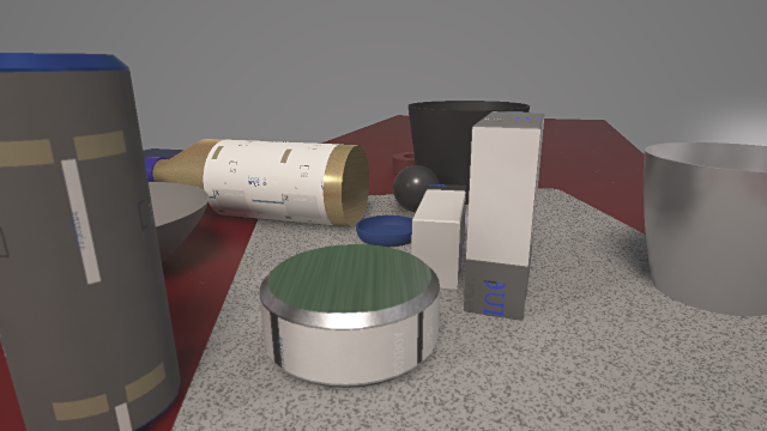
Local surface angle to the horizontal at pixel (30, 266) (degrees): 90
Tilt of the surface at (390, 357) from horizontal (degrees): 90
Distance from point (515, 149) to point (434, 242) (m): 0.08
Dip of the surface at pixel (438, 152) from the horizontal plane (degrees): 82
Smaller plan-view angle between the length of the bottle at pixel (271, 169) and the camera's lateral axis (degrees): 17
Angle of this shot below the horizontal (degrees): 18
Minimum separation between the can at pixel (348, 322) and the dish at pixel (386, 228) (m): 0.08
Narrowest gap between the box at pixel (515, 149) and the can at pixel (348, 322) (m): 0.02
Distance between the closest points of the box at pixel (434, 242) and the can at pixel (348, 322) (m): 0.02
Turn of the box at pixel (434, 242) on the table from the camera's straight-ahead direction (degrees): 12
